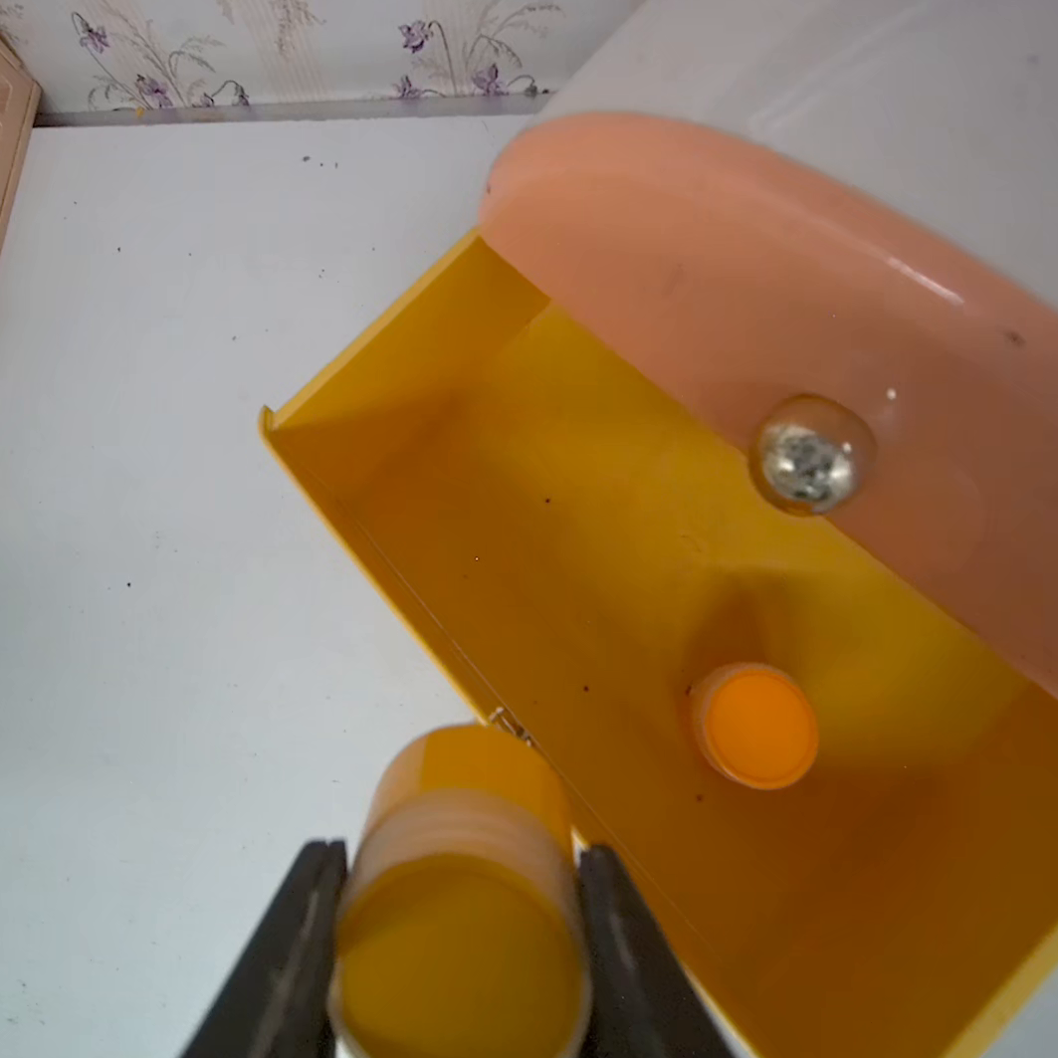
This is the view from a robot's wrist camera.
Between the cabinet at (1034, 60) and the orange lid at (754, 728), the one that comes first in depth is the cabinet.
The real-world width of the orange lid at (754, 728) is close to 0.035 m.
